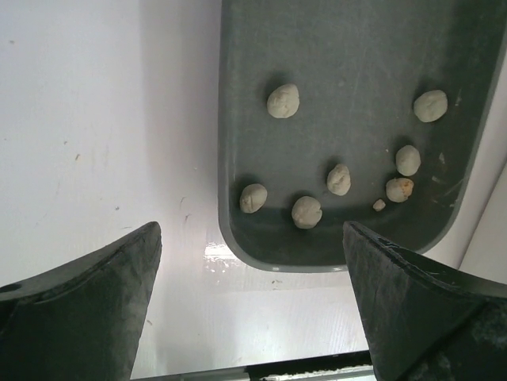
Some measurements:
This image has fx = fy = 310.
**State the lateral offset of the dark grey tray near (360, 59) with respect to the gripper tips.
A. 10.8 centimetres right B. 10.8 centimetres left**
A. 10.8 centimetres right

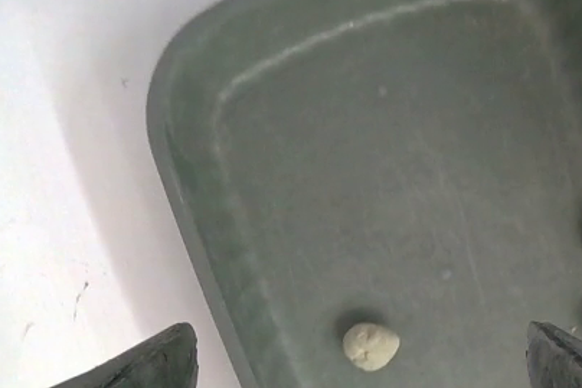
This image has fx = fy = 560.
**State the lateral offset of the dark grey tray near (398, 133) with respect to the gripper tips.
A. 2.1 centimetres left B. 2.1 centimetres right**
B. 2.1 centimetres right

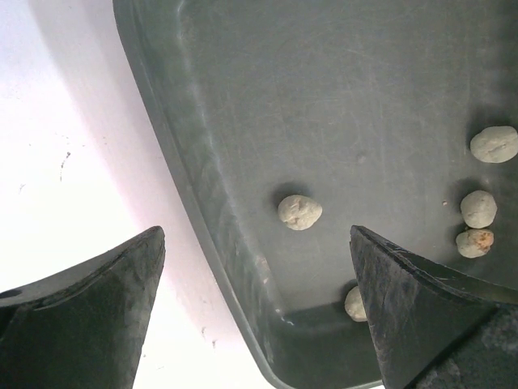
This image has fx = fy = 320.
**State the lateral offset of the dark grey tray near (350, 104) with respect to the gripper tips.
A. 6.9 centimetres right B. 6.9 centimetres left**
A. 6.9 centimetres right

